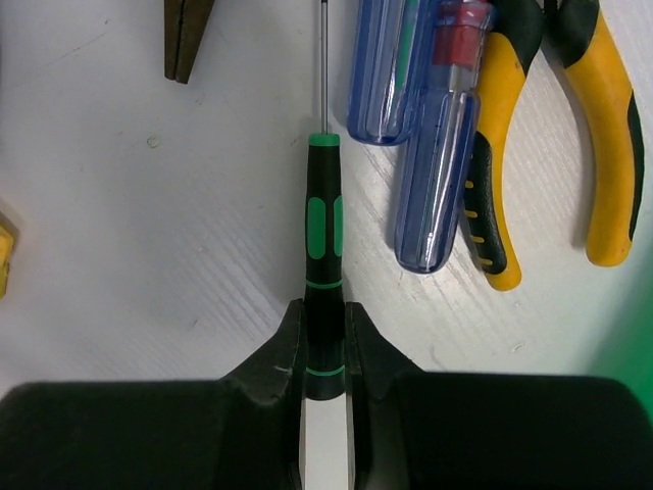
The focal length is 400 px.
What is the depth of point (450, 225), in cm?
13.0
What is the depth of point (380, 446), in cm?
5.2
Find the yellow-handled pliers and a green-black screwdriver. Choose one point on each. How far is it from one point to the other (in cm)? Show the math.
Yellow-handled pliers: at (574, 26), depth ≈ 11.2 cm
Green-black screwdriver: at (322, 300), depth ≈ 13.6 cm
Gap in the image plane ≈ 10.7 cm
Depth gap = 13.6 − 11.2 = 2.4 cm
Distance = √(gap in the image plane² + depth gap²) = √(10.7² + 2.4²) = 11.0 cm
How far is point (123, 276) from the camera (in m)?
0.146
